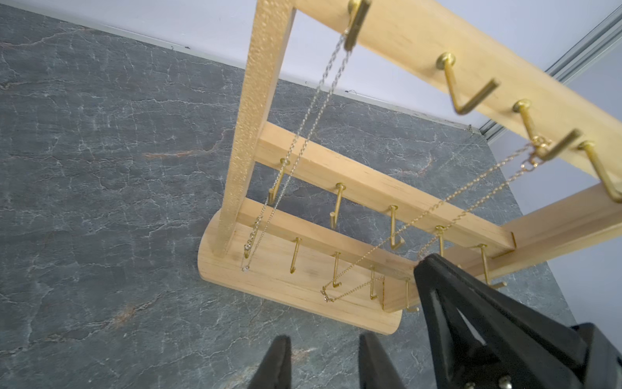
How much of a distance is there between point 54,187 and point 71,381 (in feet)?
0.569

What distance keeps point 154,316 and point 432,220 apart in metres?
0.260

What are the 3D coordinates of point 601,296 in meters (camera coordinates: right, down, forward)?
(0.528, 0.174, 0.456)

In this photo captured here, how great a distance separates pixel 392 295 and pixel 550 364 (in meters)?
0.214

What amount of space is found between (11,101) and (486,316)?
0.472 m

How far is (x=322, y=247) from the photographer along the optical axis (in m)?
0.249

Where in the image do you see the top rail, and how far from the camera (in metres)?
[399, 40], 0.097 metres

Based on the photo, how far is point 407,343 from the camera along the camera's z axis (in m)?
0.323

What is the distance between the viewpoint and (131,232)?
0.279m

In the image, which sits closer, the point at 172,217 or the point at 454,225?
the point at 454,225

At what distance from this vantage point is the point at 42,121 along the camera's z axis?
30.2cm

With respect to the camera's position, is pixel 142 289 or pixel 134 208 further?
pixel 134 208

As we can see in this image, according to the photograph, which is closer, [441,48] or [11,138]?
[441,48]

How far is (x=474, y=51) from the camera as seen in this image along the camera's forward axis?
0.324 feet

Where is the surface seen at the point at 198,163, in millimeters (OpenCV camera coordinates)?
(-144, -37, 344)

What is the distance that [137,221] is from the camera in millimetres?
286

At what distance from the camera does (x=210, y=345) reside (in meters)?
0.255

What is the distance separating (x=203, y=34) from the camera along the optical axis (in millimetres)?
459
